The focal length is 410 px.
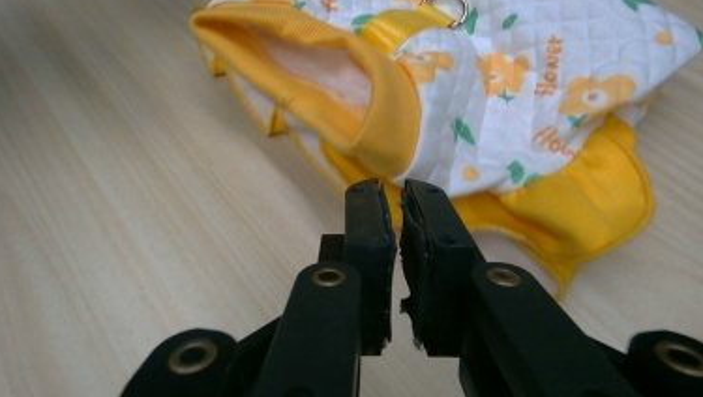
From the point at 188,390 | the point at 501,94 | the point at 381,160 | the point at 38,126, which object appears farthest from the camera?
the point at 38,126

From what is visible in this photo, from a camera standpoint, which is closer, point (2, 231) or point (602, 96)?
point (602, 96)

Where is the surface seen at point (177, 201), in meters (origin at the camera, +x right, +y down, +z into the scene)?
(-0.080, 0.001, 0.188)

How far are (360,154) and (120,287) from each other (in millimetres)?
115

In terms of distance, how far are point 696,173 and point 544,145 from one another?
3.01 inches

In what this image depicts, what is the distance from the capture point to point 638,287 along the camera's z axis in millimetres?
158

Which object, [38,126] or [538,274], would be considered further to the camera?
[38,126]

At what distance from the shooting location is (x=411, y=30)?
0.607ft

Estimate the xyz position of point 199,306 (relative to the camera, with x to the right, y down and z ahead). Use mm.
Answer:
(-61, 43, 166)

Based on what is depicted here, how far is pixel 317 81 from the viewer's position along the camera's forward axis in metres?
0.176

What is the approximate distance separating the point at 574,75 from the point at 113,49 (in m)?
0.247

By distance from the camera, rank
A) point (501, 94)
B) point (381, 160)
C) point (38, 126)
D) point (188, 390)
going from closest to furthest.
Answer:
point (188, 390), point (381, 160), point (501, 94), point (38, 126)

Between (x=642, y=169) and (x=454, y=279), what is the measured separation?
13.2 centimetres

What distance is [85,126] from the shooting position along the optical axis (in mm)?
212

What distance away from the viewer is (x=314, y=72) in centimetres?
17.8

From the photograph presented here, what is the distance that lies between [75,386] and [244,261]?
0.248 feet

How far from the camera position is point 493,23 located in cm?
19.7

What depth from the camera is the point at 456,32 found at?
0.196 metres

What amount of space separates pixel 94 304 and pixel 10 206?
72 millimetres

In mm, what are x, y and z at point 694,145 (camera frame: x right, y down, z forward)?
(158, -25, 184)

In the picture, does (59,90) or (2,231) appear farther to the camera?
(59,90)

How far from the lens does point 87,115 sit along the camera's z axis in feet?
0.707

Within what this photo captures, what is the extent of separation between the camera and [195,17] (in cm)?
18.4
